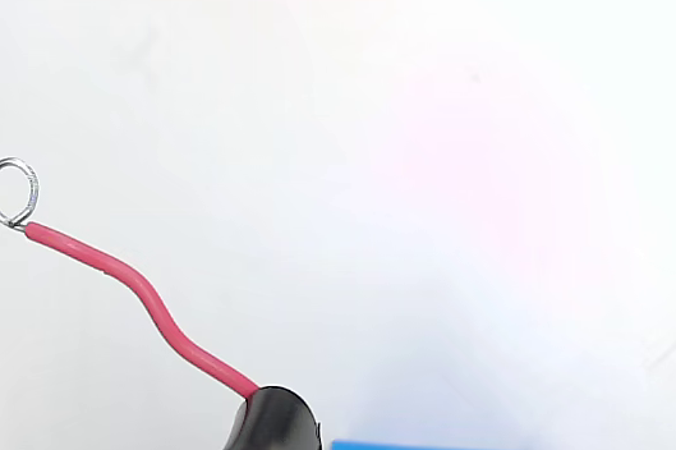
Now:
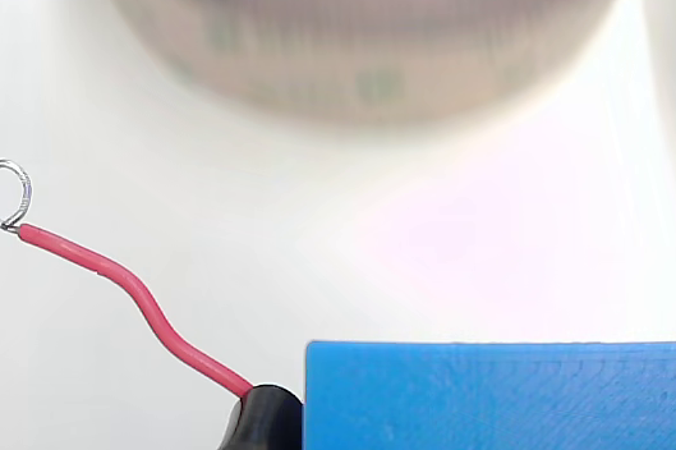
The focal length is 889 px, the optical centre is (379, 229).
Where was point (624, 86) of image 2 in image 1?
out of view
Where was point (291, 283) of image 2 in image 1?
[380, 15]
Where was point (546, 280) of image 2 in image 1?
[634, 32]
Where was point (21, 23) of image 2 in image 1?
out of view
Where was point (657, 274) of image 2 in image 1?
out of view
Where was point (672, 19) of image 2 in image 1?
out of view
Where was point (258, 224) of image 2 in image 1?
out of view
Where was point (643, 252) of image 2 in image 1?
out of view
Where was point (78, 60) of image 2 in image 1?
out of view
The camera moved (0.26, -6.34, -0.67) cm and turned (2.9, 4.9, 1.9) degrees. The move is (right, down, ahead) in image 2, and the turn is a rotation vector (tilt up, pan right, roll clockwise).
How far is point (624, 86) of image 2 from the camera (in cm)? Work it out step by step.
Same point in image 1: out of view, so can't triangulate
Depth ~ 28.4 cm
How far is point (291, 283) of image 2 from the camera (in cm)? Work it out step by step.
Same point in image 1: (380, 15)
Lens distortion: too large to triangulate
Depth ~ 25.4 cm
